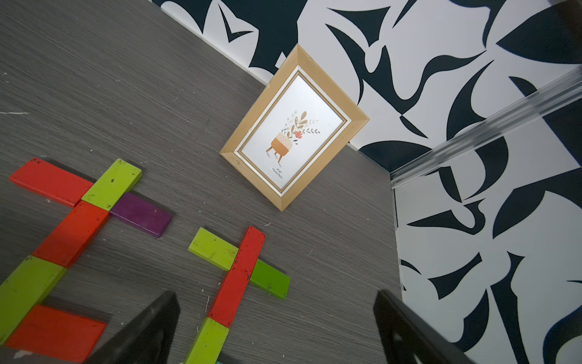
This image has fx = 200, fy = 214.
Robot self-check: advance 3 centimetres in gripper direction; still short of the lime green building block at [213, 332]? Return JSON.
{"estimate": true}

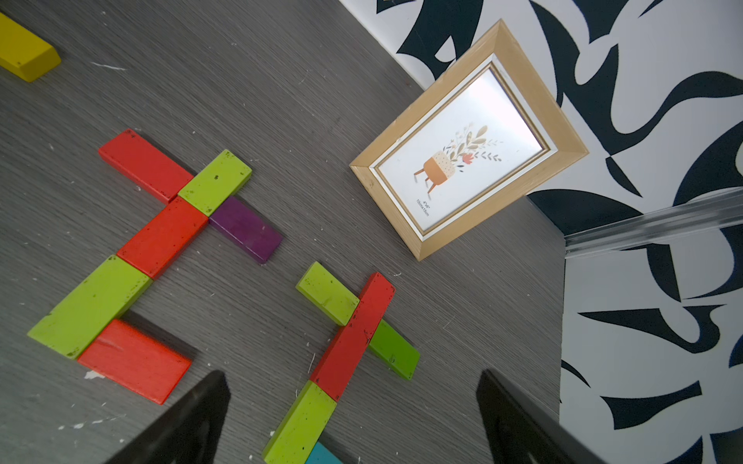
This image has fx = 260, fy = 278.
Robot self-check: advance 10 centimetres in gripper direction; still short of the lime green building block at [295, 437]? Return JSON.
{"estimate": false}

